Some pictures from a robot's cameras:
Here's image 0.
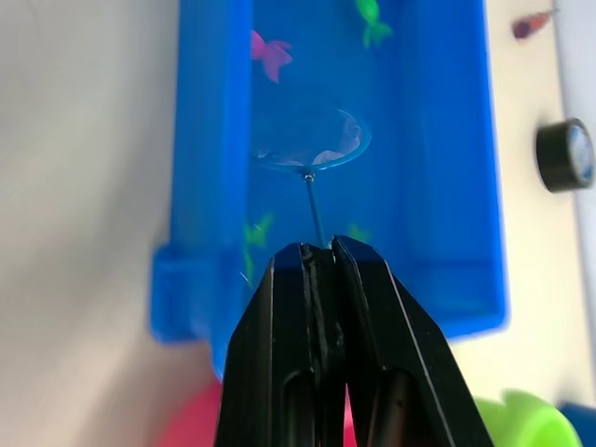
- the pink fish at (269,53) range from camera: 8 in
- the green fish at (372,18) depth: 10 in
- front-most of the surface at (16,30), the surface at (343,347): The surface at (343,347)
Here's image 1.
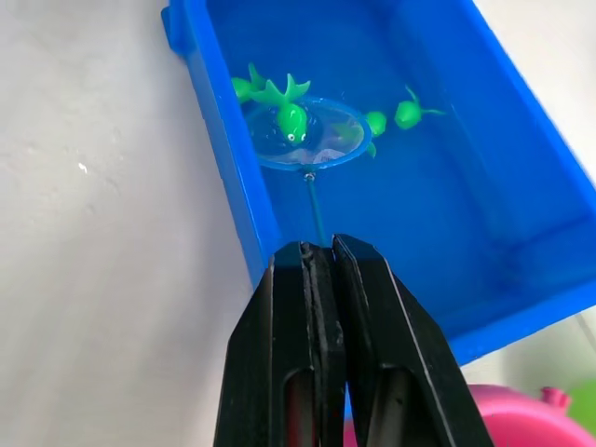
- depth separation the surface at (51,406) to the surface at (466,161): 3 in
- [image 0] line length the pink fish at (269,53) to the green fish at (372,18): 4 in
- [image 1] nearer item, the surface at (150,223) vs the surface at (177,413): The surface at (177,413)
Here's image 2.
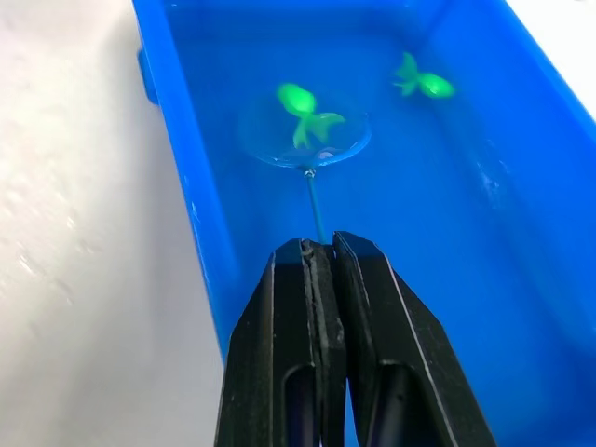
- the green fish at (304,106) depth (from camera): 7 in
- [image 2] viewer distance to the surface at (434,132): 9 in
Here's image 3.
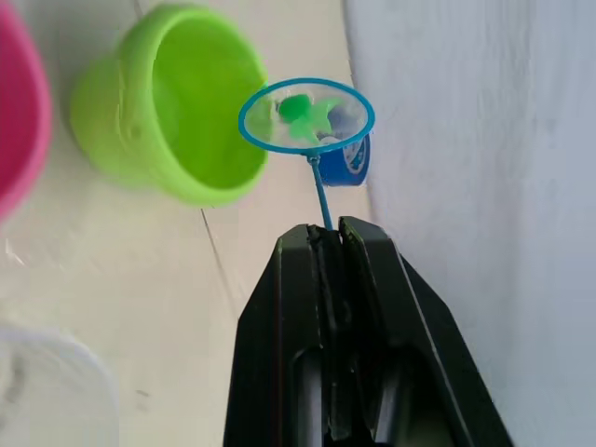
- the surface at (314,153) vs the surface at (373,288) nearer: The surface at (373,288)
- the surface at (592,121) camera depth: 18 in
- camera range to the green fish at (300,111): 7 in
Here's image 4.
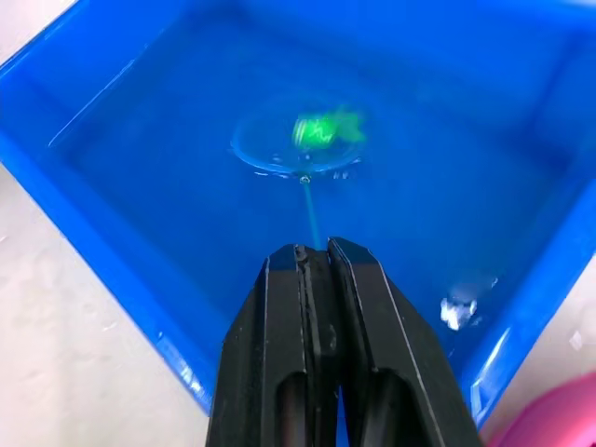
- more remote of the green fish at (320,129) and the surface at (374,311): The green fish at (320,129)
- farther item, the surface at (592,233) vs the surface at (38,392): The surface at (38,392)
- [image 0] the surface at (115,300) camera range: 6 in
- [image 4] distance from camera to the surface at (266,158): 7 in
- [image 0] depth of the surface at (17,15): 6 in
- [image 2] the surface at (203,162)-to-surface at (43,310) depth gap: 1 in
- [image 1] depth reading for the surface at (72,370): 7 in
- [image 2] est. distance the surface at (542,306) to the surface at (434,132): 4 in
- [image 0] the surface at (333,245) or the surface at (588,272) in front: The surface at (333,245)
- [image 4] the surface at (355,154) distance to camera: 7 in
